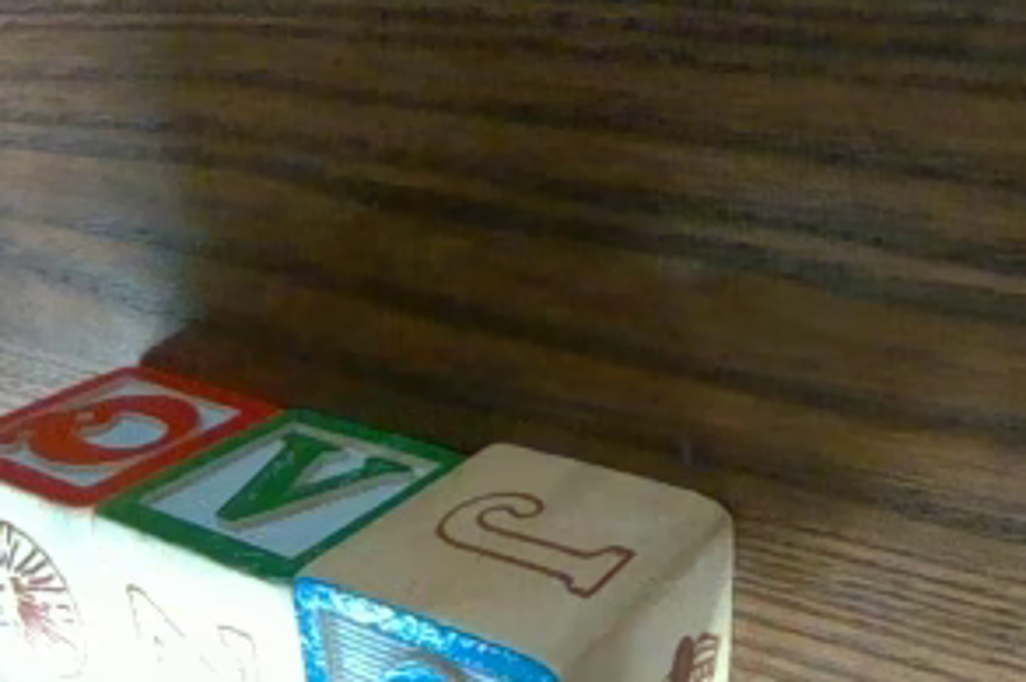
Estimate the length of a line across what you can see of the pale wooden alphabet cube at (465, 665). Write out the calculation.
Physical span: about 4.0 cm
Opposite edges: (310, 660), (726, 676)
Span in the image = sqrt((726 - 310)^2 + (676 - 660)^2) = 416 px
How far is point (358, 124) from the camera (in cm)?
11.9
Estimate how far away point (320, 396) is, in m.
0.138
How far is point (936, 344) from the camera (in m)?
0.096
